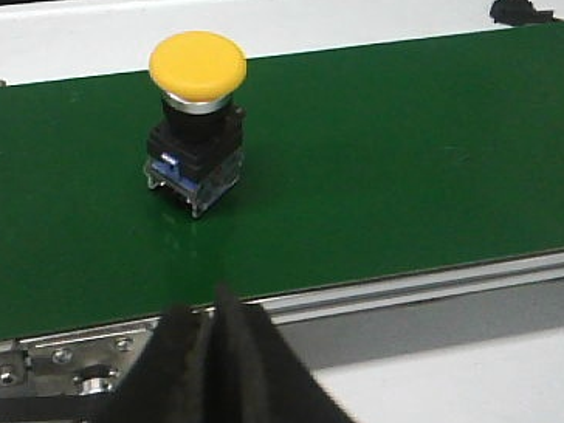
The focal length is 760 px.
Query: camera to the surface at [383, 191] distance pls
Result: 35.4 centimetres
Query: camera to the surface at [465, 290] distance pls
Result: 34.0 centimetres
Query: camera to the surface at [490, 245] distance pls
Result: 33.9 centimetres
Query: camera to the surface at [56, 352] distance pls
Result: 29.2 centimetres
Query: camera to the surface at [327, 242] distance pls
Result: 33.2 centimetres
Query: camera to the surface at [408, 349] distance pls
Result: 38.1 centimetres
